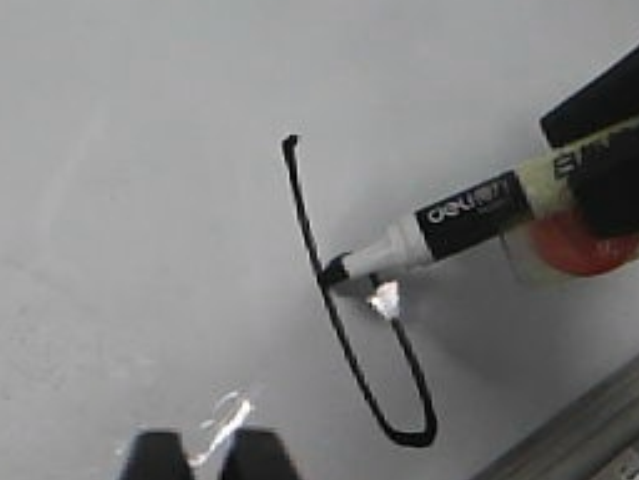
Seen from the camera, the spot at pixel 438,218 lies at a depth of 33.6 cm.
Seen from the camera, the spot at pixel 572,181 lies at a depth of 32.6 cm.
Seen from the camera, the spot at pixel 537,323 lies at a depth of 38.5 cm.
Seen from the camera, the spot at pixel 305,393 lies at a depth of 32.1 cm.
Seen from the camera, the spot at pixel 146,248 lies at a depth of 29.8 cm.
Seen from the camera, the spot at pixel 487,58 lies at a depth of 39.9 cm.
